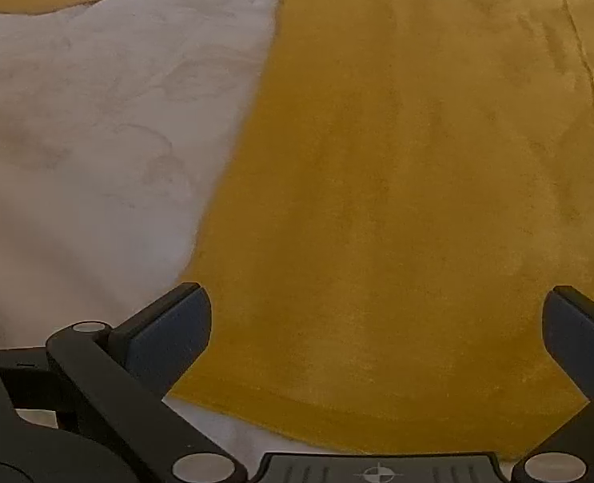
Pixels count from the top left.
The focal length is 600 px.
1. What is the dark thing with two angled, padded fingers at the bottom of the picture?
A robotic or hand-held gripper
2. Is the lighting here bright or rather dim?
Rather dim
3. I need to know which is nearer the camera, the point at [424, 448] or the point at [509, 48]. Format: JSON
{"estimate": "point at [424, 448]"}
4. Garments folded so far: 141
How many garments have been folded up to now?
141 garments
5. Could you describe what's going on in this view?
A dark two-fingered gripper is poised open over a large piece of mustard-yellow fabric. The fabric lies on a rumpled, whitish cloth surface, and a bit more yellow material shows at the top left corner.
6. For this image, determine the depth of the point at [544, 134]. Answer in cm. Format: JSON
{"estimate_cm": 28.1}
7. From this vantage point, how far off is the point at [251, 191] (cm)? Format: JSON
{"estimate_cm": 28.7}
